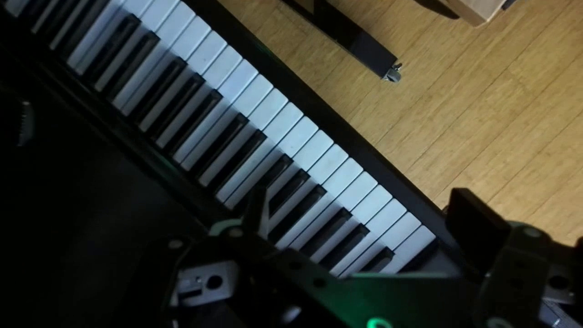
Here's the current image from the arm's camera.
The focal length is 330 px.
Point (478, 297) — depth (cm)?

7.6 cm

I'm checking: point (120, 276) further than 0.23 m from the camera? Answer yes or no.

yes

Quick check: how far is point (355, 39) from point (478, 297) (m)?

1.069 m

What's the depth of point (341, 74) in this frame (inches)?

45.8 in

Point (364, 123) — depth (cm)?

120.2 cm

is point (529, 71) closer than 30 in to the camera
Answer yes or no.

no

